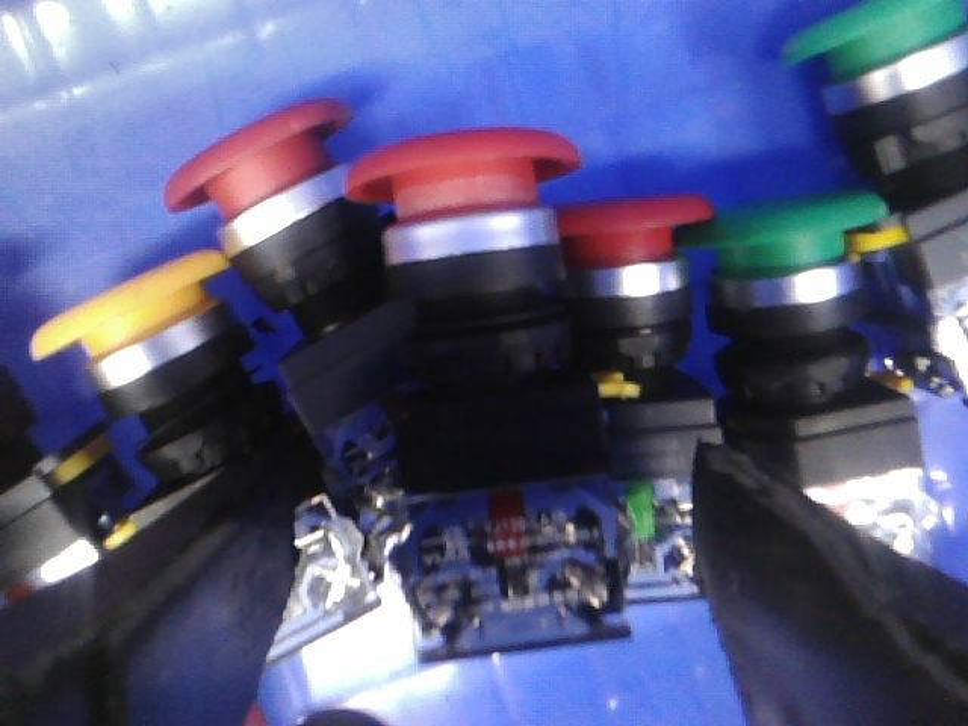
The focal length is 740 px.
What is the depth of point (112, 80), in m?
0.155
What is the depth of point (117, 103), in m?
0.155
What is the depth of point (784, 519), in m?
0.084
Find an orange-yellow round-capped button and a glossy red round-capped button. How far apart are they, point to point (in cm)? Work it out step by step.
Orange-yellow round-capped button: pixel (170, 294), depth ≈ 13.2 cm
Glossy red round-capped button: pixel (277, 152), depth ≈ 13.0 cm
Difference across the image ≈ 3.1 cm
Depth difference = 13.2 − 13.0 = 0.2 cm
Total distance = √(difference across the image² + depth difference²) = √(3.1² + 0.2²) = 3.1 cm
